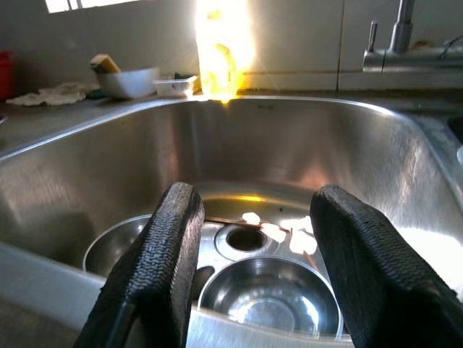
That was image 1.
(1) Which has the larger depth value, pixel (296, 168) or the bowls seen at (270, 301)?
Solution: Probably pixel (296, 168).
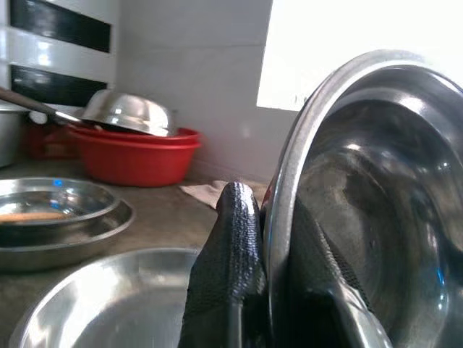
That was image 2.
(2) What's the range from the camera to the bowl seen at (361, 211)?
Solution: The depth is 14.2 centimeters.
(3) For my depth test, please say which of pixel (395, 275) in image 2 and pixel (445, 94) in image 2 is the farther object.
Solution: Looks like pixel (395, 275) in image 2.
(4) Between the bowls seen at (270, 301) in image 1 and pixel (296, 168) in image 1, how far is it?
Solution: 26.3 centimeters or so.
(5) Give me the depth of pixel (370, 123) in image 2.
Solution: 12.9 centimeters or so.
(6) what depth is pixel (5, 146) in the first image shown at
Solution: Its depth is about 38.1 centimeters.
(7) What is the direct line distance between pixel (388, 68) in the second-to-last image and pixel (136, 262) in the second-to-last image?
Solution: My estimate is 44.4 centimeters.
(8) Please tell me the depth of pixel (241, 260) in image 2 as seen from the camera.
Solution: Somewhere near 6.0 centimeters.
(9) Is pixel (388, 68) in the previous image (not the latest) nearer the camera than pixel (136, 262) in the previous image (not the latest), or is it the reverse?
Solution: Closer: pixel (136, 262) in the previous image (not the latest)
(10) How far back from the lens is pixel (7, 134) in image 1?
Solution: Maybe 43.5 centimeters.
